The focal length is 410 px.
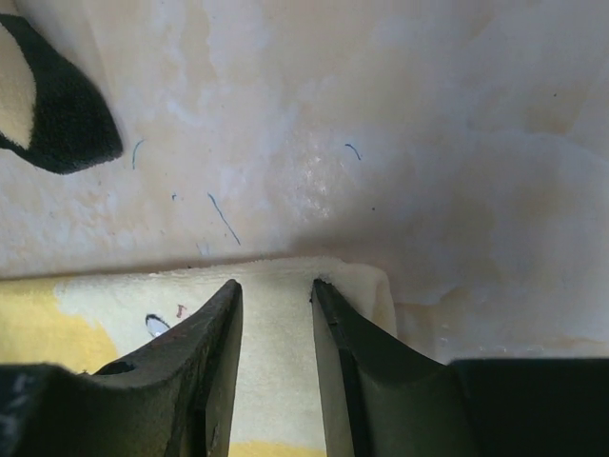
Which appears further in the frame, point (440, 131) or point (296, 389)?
point (296, 389)

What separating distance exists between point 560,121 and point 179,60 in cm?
12.6

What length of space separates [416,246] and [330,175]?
0.035 metres

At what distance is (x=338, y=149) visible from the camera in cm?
13.0

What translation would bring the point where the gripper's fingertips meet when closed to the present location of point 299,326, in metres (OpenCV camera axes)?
(0.007, 0.018, 0.017)

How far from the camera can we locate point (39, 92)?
0.171m

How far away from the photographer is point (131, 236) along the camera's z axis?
0.209 m

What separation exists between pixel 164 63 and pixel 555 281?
0.150 metres

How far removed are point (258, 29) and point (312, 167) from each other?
0.154 feet

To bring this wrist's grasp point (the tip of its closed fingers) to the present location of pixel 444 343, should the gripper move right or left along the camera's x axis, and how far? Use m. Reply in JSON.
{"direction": "right", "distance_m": 0.054}

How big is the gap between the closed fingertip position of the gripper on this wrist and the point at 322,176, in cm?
4.3

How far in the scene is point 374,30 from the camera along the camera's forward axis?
0.112 meters

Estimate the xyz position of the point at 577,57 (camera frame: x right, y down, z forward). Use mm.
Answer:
(60, -37, 91)

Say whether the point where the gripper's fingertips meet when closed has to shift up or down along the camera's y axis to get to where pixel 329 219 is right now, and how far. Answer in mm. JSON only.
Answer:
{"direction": "up", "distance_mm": 25}

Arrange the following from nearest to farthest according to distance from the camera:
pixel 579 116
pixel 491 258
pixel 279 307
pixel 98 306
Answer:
pixel 579 116 → pixel 491 258 → pixel 279 307 → pixel 98 306

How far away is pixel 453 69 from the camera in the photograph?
0.105m

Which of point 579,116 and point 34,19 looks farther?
point 34,19

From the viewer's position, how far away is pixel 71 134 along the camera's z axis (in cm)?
17.8

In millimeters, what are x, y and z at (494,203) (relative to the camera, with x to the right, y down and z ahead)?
(51, -7, 111)

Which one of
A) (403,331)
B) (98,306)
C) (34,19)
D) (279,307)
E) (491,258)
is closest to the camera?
(491,258)

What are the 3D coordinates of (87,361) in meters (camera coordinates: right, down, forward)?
(-0.156, 0.095, 0.287)

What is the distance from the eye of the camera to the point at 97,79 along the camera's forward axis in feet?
0.595

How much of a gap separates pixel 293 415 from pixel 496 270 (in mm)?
119

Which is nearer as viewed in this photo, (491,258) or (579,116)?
(579,116)

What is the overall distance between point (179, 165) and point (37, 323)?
23.3 cm

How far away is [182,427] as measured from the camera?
6.4 centimetres

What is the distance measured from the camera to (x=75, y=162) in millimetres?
183
